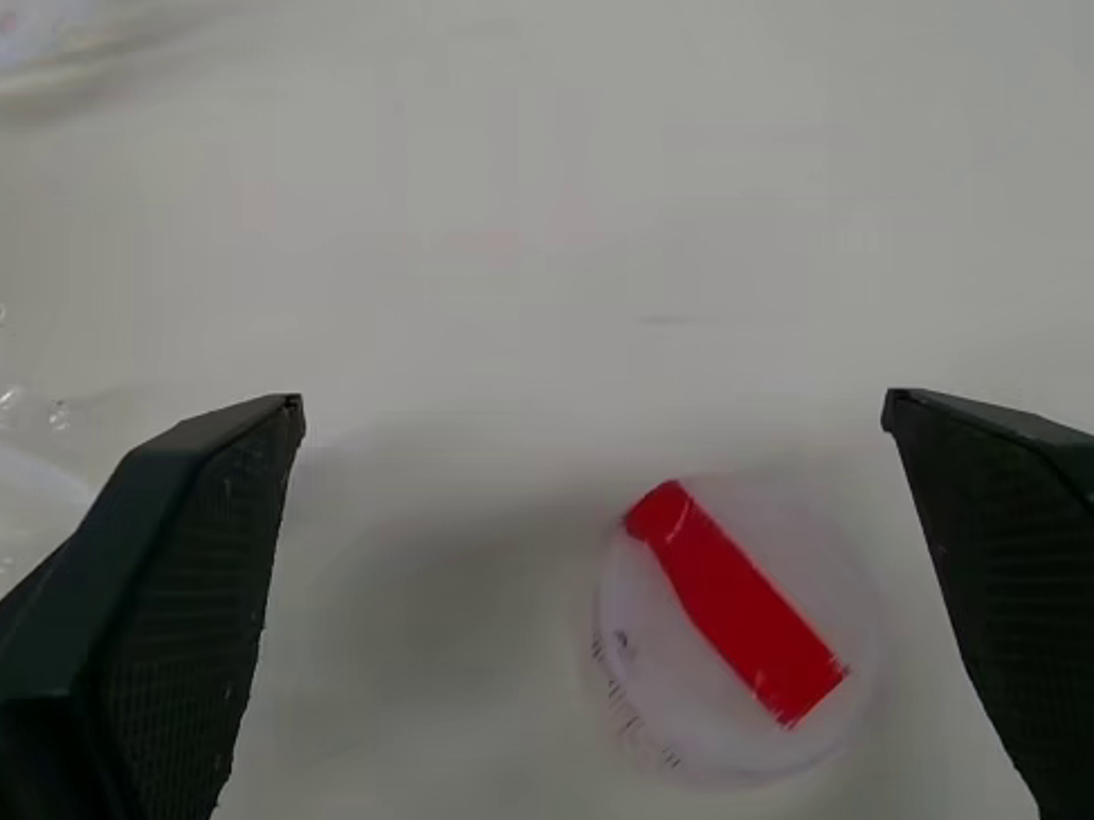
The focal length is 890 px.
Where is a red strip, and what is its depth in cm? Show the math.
Location: (746, 618)
Endpoints: (642, 499), (817, 701)
Apparent span = √((817 − 642)² + (701 − 499)²) = 267 px
Actual span ≈ 3.4 cm
Distance = focal length × actual span / apparent span = 890 × 3.4 / 267 = 11.3 cm
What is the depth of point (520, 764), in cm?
10.6
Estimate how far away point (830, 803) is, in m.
0.108
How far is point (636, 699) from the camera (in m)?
0.113
